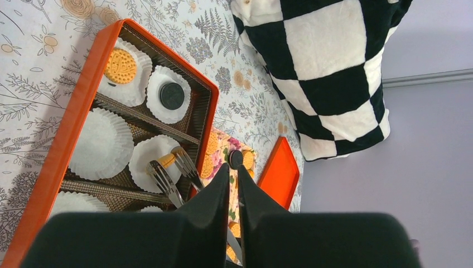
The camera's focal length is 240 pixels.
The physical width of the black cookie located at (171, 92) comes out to 1.7 inches.
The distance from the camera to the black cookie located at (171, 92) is 16.0 inches.
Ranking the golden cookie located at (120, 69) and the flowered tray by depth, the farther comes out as the flowered tray.
